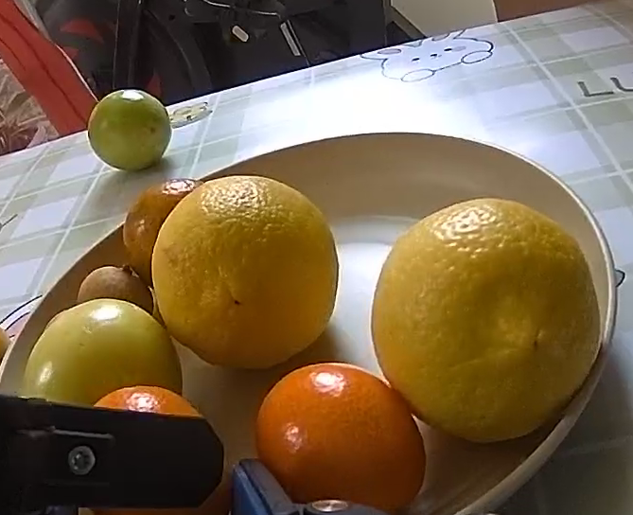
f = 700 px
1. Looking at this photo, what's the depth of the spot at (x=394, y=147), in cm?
27 centimetres
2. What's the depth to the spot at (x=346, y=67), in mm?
431 millimetres
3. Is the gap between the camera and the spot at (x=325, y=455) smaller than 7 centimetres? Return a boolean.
false
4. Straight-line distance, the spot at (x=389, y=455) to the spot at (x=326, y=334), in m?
0.09 metres
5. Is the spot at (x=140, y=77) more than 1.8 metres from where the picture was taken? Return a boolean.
false
